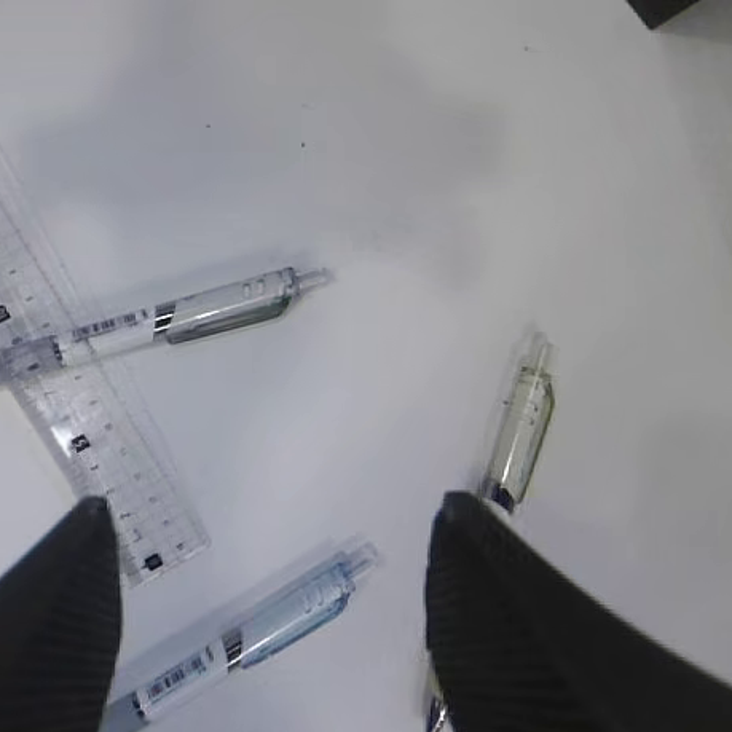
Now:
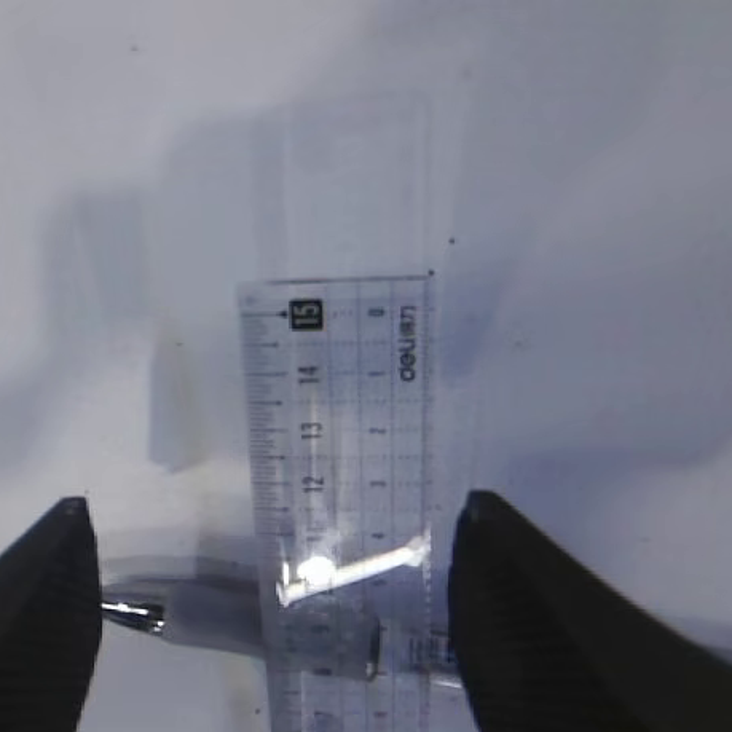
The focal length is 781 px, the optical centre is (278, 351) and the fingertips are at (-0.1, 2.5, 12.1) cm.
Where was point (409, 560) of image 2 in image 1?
[37, 279]
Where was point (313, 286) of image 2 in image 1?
out of view
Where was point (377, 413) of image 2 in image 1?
out of view
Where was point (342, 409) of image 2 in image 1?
out of view
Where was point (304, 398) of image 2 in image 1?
out of view
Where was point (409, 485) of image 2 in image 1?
[11, 236]
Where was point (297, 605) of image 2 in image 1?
out of view
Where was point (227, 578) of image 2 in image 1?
out of view
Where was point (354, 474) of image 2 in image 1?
out of view
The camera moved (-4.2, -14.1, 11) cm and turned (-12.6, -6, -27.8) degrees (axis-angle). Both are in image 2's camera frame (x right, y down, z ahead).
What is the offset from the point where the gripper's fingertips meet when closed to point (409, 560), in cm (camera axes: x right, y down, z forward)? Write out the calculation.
Same point in image 1: (37, 279)
Lens distortion: small
Without the rotation = (37, 279) rotated by (12.6, 6, 27.8) degrees = (215, 19)
Parallax in y = 19 − 560 = -541 px
Pixels from centre = 19 − 351 = -332 px
Depth = (focal length × move down − pixels from centre × move ahead) ÷ parallax = (781 × (-14.1) − (-332) × 11) ÷ (-541) = (-11012.1 − (-3652)) ÷ (-541) = -7360.1 ÷ (-541) = 13.6 cm
Right of the camera = (x − centre x) × depth ÷ focal length = (409 − 278) × 13.6 ÷ 781 = 2.3 cm
Down from the camera = (y − centre y) × depth ÷ focal length = (560 − 351) × 13.6 ÷ 781 = 3.6 cm
From the fingertips = (right, down, depth) − fingertips = (2.3, 3.6, 13.6) − (-0.1, 2.5, 12.1) = (2.4, 1.1, 1.5) cm
Between the fingers? maybe
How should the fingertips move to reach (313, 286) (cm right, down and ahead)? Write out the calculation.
Same point in image 1: out of view, so can't triangulate
Estimated depth ≈ 11.9 cm
Right of the camera = (x − centre x) × depth ÷ focal length = (313 − 278) × 11.9 ÷ 781 = 0.5 cm
Down from the camera = (y − centre y) × depth ÷ focal length = (286 − 351) × 11.9 ÷ 781 = -1.0 cm
From the fingertips = (right, down, depth) − fingertips = (0.5, -1.0, 11.9) − (-0.1, 2.5, 12.1) = (0.6, -3.5, -0.2) cm
Between the fingers? no
